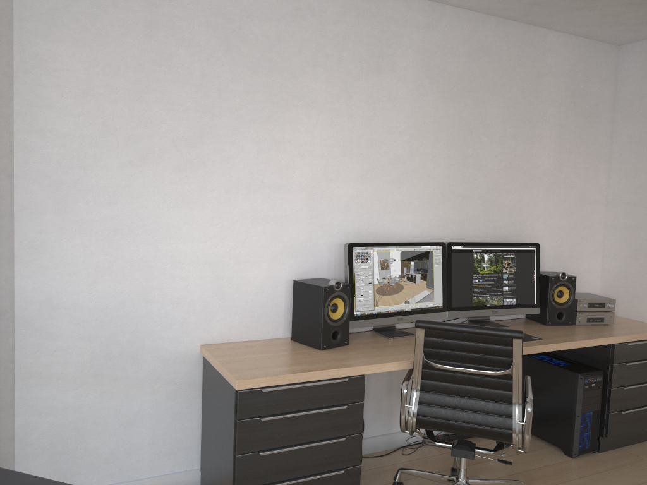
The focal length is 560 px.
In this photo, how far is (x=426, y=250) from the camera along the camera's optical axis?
3.30 metres

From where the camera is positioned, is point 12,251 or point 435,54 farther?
point 435,54

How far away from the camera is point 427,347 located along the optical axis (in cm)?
257

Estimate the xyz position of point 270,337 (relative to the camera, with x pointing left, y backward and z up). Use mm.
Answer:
(288, -3023, -513)

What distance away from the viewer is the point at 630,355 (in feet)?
11.4

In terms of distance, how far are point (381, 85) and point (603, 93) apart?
189cm

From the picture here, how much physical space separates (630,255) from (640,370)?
0.86 metres

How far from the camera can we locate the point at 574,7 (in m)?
3.32

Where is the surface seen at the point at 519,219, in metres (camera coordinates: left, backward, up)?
(-1.32, -3.77, 0.16)

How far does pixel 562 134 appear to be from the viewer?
12.7 feet

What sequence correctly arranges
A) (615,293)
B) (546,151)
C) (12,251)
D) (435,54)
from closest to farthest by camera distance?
(12,251) < (435,54) < (546,151) < (615,293)

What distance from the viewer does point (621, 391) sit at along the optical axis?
3.47 m

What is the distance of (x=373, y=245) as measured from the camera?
10.1 feet

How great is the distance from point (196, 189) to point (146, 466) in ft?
4.58

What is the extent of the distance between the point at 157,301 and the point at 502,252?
212 cm

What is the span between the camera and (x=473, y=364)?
2.53 m

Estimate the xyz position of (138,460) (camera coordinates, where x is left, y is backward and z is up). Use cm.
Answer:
(91, -276, -108)

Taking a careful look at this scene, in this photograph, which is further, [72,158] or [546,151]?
[546,151]

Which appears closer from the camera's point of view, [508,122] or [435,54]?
[435,54]

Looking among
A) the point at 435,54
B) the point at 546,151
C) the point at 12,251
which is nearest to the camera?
the point at 12,251

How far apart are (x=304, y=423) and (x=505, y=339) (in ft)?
3.12

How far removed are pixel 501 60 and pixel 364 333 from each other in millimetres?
1943

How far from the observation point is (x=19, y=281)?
96.9 inches
